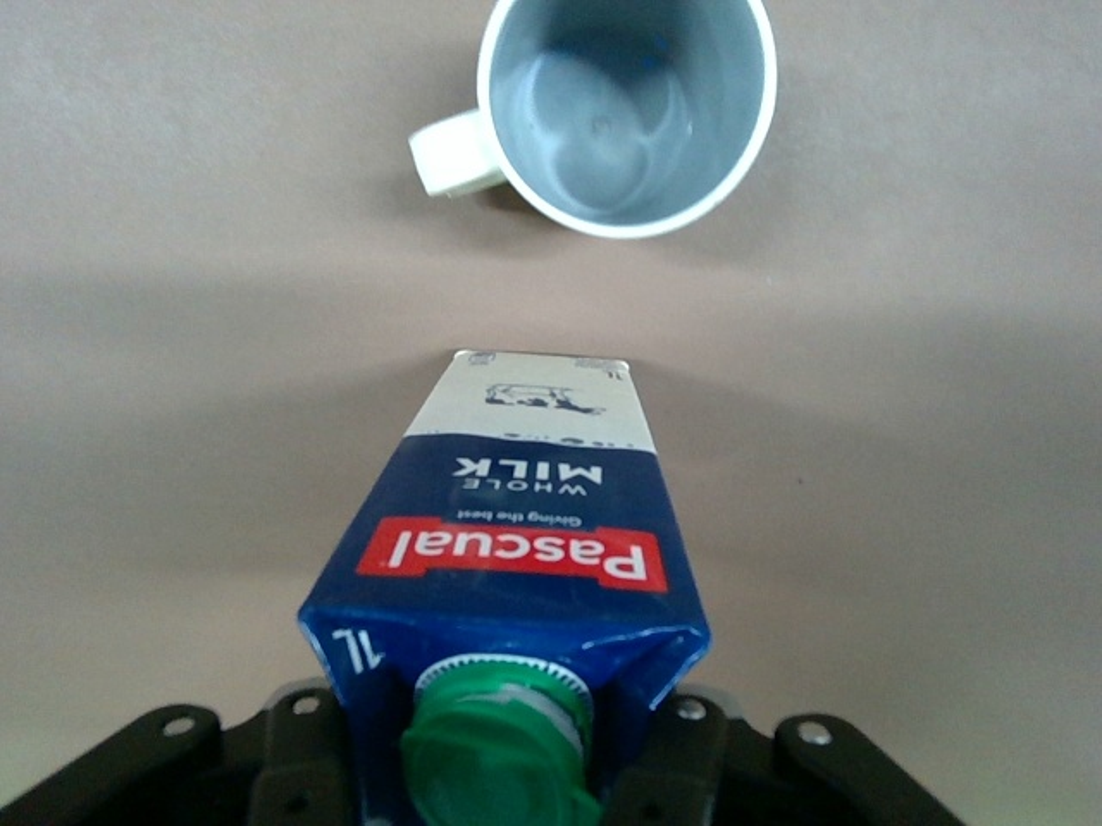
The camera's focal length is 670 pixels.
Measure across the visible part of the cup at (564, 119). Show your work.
True size: about 9.3 cm
Endpoints: (446, 119), (770, 119)
Size in the image = 770 - 446 = 324 px
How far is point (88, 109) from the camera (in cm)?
27.0
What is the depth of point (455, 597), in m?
0.116
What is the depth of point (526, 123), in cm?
26.9
